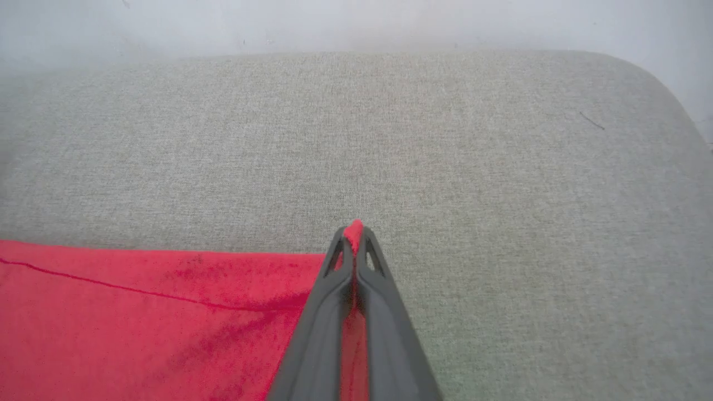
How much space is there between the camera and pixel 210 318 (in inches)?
5.19

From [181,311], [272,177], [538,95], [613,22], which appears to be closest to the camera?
[181,311]

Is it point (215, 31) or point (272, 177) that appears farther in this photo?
point (215, 31)

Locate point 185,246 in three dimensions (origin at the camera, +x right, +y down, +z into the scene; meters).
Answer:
(-0.096, 0.026, 0.156)

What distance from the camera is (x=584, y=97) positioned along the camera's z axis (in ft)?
0.71

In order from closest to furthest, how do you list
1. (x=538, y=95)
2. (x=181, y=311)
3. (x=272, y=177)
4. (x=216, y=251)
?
(x=181, y=311), (x=216, y=251), (x=272, y=177), (x=538, y=95)

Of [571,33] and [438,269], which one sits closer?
[438,269]

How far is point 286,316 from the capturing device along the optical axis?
5.13 inches

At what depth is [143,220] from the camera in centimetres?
16.4

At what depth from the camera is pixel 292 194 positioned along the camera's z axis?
0.17m

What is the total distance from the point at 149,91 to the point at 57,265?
148 millimetres

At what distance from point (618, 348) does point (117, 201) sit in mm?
298

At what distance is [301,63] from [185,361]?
0.736 ft

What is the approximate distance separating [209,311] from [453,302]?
0.12m

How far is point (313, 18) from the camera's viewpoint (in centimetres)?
32.1

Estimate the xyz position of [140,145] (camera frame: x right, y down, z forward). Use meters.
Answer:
(-0.151, -0.039, 0.192)

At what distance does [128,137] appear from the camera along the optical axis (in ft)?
0.64

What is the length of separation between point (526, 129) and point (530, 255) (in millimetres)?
97

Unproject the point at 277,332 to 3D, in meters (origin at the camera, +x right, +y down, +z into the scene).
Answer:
(-0.035, 0.061, 0.127)

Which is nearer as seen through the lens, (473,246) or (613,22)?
(473,246)

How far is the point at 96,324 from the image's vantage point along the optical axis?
5.18 inches

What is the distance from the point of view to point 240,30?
33.5 centimetres

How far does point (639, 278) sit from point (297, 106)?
245 millimetres
